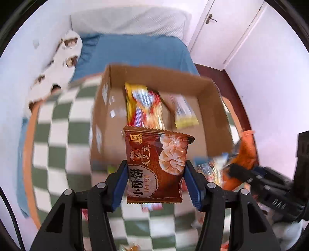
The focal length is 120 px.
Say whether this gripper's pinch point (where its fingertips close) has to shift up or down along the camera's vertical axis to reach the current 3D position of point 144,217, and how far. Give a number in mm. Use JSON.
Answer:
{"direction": "down", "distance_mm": 219}

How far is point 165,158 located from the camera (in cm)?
10.3

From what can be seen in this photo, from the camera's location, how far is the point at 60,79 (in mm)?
660

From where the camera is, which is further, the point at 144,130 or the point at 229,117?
the point at 229,117

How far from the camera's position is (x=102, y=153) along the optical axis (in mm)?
280

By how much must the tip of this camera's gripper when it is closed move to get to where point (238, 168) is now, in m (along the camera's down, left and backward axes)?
(0.029, -0.138, -0.027)

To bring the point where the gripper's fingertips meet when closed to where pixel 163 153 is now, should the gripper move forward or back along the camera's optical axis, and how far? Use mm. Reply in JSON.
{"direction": "back", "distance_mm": 28}

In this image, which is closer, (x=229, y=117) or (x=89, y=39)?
(x=229, y=117)

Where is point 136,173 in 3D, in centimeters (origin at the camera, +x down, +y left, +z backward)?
(3.9, 1.8, -10.2)

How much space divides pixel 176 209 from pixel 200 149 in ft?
0.685

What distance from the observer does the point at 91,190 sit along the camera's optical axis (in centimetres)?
6.5

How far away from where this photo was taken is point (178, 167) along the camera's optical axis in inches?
4.07

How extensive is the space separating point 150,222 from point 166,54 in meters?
1.273

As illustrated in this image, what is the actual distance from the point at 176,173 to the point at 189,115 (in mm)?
273

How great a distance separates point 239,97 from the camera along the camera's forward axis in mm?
1643

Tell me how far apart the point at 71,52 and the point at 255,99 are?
2452 millimetres

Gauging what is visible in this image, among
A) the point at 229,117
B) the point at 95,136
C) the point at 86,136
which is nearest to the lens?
the point at 95,136

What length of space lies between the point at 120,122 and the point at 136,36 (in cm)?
133.8

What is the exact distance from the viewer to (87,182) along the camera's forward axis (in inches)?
10.18

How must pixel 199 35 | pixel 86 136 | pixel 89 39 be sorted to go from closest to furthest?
pixel 86 136
pixel 89 39
pixel 199 35

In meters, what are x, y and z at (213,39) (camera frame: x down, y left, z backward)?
(-1.412, -0.894, -1.267)

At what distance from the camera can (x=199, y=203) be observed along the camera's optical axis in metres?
0.063

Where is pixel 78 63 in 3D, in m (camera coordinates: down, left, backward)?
(-0.632, 0.736, -0.810)

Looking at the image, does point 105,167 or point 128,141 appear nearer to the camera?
point 128,141

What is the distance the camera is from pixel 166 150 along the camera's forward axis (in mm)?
103

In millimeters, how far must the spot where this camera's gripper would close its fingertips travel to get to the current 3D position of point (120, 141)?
201

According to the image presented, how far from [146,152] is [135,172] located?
0.022 m
